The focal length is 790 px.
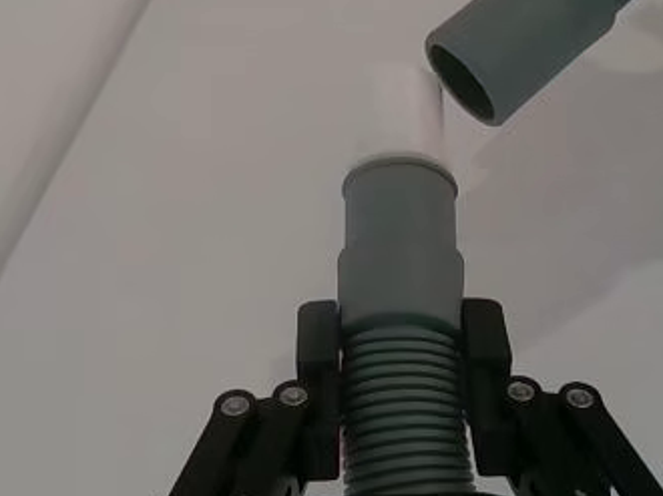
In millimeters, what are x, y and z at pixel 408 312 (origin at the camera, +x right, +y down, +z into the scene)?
(14, 11, 141)

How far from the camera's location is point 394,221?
147 millimetres

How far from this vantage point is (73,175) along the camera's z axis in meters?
0.292

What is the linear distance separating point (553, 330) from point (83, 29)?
0.242 m

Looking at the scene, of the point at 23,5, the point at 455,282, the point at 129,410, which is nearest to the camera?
the point at 455,282

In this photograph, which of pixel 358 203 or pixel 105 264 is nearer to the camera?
pixel 358 203

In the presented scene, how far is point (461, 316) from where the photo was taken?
5.68 inches

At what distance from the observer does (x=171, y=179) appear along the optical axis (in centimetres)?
28.1

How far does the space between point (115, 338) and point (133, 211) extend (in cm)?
5.0

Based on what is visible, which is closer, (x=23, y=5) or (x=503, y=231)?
(x=503, y=231)

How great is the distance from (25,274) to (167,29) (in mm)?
124

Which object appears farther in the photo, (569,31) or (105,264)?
(105,264)

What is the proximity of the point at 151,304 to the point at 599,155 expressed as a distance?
0.150 m

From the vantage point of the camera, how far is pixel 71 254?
0.270 meters

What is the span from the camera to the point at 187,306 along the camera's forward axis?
24.8cm

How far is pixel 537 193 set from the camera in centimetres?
24.7

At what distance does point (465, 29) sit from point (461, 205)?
105 millimetres

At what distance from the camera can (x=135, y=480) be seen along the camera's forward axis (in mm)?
217

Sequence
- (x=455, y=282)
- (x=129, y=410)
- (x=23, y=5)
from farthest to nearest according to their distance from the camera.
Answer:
(x=23, y=5) → (x=129, y=410) → (x=455, y=282)

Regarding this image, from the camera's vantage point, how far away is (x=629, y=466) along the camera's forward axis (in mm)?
116

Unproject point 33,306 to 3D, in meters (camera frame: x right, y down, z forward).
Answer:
(-0.096, 0.019, 0.260)

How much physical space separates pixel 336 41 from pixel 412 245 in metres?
0.182

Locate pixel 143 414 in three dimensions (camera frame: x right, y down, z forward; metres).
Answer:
(-0.053, 0.047, 0.229)
